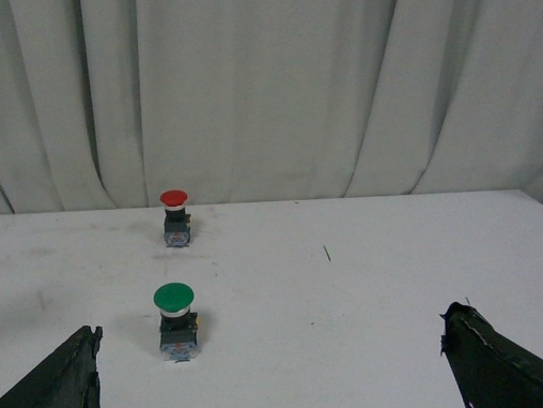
Considering only width, is the green-capped button at (172, 297) narrow enough to pass between fingers opened to 9 centimetres?
A. No B. Yes
B
Considering only horizontal position, should the red-capped button at (174, 197) be moved right or left to be centred in the frame?
A. left B. right
B
Considering only the image's vertical axis, to reach the red-capped button at (174, 197), which way does the green-capped button at (172, 297) need to move?
A. down B. up
B
To end up at the red-capped button at (174, 197), does the green-capped button at (172, 297) have to move farther from the camera or closer to it?
A. farther B. closer
A
which way would the green-capped button at (172, 297) have to go, left or right, to be in the middle of the frame horizontally?
A. left B. right
B
